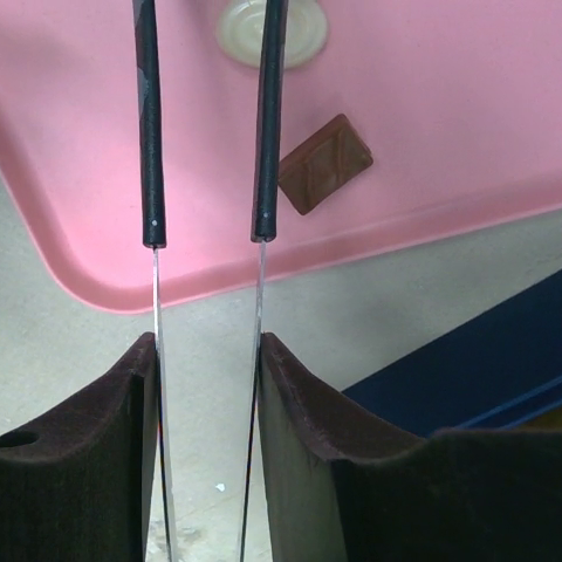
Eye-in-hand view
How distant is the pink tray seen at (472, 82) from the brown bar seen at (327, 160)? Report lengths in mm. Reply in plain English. As the crow flies, the brown bar seen at (327, 160) to the pink tray seen at (472, 82) is 59 mm.
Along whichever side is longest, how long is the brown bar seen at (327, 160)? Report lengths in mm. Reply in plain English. The true length of the brown bar seen at (327, 160), not its pixel size, is 32 mm.
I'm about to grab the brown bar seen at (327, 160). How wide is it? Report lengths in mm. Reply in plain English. For the brown bar seen at (327, 160), the width is 21 mm.
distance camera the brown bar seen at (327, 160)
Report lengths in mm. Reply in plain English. In camera coordinates, the brown bar seen at (327, 160) has a depth of 184 mm.
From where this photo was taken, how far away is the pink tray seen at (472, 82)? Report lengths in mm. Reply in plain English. The estimated depth of the pink tray seen at (472, 82) from the camera is 182 mm.
